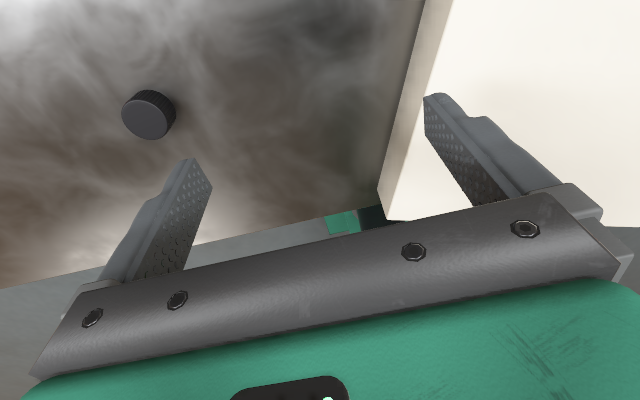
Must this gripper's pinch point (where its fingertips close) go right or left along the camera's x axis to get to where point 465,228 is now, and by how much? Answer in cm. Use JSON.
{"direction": "right", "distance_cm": 3.4}

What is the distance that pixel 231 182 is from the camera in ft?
0.94

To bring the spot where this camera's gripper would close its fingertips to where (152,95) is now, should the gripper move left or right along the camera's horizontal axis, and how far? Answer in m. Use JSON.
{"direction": "left", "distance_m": 0.116}

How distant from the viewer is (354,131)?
25.9 cm

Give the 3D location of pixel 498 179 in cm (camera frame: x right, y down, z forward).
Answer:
(5.1, -0.6, 8.7)

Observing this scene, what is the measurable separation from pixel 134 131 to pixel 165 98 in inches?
1.32

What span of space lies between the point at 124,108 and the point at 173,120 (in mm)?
33

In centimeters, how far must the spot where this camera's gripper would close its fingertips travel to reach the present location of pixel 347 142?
12.1

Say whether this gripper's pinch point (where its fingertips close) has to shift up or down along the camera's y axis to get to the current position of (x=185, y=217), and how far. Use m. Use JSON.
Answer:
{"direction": "down", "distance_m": 0.034}

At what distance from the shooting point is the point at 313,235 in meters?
1.63

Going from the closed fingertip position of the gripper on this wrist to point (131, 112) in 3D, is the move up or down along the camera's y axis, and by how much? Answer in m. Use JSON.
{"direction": "up", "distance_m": 0.036}

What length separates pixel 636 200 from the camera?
265 mm

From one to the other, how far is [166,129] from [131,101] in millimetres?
28

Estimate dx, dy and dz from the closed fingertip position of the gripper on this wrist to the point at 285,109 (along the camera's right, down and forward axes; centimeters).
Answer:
(-2.2, -4.5, 9.3)

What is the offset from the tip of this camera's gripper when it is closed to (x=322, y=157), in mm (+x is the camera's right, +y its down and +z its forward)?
(8, -11, 123)

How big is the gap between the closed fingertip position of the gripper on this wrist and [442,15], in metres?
0.11

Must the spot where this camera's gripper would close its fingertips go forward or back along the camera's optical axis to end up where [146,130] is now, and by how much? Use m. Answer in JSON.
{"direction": "forward", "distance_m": 0.077}

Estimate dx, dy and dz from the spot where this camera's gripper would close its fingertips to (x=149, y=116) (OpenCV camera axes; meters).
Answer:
(-0.117, -0.034, 0.070)

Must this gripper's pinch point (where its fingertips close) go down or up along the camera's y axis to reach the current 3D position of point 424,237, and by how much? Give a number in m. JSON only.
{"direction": "down", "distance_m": 0.034}

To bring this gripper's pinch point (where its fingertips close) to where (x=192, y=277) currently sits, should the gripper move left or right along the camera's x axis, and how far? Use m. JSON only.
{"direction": "left", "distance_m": 0.024}
